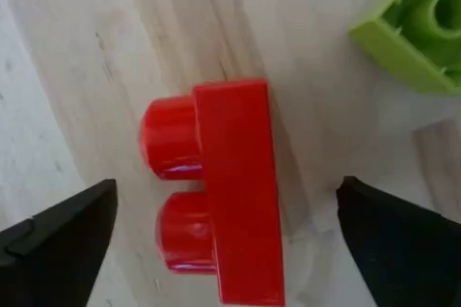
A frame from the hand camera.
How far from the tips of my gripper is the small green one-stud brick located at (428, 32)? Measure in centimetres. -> about 7.6 cm
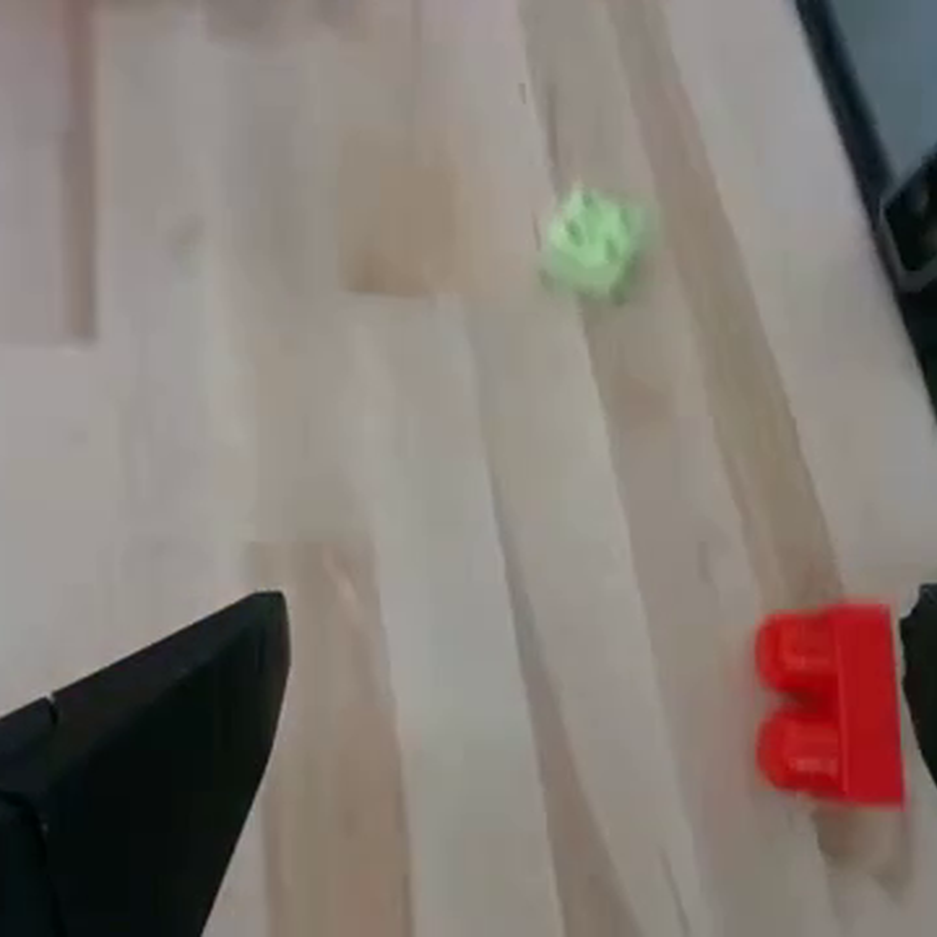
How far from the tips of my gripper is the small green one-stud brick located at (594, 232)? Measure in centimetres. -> about 24.0 cm
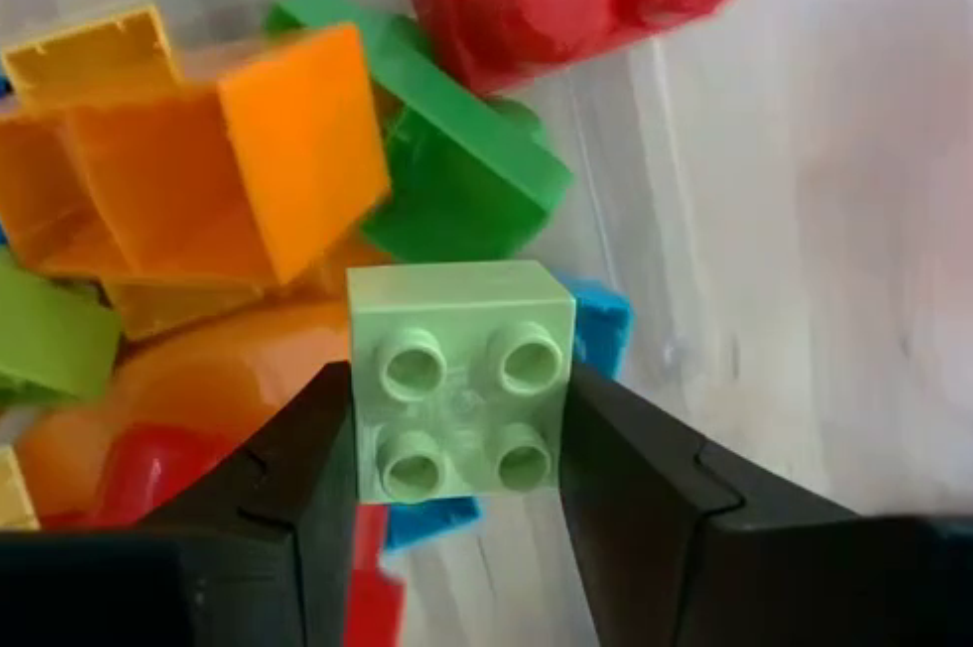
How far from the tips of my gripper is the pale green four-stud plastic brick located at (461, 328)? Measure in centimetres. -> about 2.2 cm
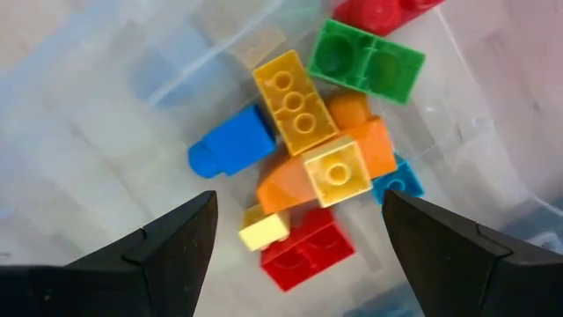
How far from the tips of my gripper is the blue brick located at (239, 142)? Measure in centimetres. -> about 8.8 cm
